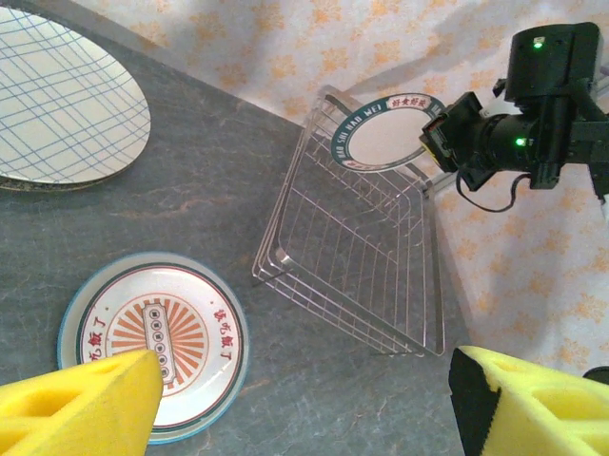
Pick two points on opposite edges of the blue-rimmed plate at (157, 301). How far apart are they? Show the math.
Actual span ≈ 20.1 cm
Edge pixels: (88, 280), (232, 399)
Span in pixels = √((232 - 88)² + (399 - 280)²) = 187 px
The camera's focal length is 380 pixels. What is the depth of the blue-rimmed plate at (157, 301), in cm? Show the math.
Depth = focal length · actual span / span in pixels = 380 · 20.1 / 187 = 40.8 cm
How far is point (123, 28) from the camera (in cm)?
57.4
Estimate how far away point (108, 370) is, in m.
0.08
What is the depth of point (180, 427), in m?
0.37
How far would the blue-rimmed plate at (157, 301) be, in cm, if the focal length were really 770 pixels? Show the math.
Depth = focal length · actual span / span in pixels = 770 · 20.1 / 187 = 82.8 cm
